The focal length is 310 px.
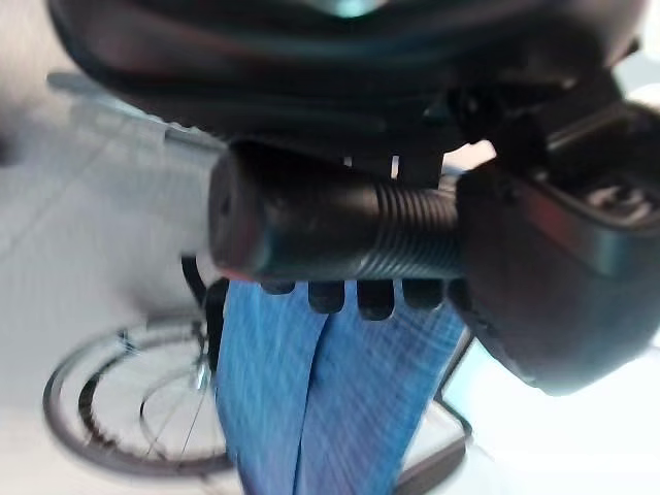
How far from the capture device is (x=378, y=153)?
80 millimetres

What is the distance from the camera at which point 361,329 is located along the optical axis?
19.4 centimetres

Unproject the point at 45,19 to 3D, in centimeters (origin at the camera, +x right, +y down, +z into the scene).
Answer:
(-48.6, -38.8, 48.2)

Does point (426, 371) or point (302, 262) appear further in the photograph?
point (426, 371)

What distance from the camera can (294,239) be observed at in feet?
0.21

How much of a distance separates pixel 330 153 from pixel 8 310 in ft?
2.74

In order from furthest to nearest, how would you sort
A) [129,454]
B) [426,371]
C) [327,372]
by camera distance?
[129,454]
[327,372]
[426,371]

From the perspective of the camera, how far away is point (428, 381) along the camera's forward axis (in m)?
0.17

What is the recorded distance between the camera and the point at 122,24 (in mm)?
41

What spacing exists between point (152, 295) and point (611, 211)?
857 mm

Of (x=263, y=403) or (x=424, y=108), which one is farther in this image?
(x=263, y=403)

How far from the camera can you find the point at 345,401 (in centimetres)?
20.3

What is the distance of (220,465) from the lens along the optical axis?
0.48 m

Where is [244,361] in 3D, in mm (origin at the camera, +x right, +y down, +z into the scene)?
(-106, 107, 326)

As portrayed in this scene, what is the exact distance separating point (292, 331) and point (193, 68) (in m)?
0.23

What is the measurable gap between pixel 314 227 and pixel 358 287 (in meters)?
0.07

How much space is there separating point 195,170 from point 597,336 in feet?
2.55

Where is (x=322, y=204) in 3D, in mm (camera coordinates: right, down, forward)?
(-5, -12, 66)

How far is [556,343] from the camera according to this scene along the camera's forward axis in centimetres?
6.4

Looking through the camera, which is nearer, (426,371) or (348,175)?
(348,175)

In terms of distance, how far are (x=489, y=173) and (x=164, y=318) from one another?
2.869 feet

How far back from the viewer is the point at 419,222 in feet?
0.25

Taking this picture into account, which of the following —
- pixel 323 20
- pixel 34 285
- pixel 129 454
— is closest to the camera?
pixel 323 20
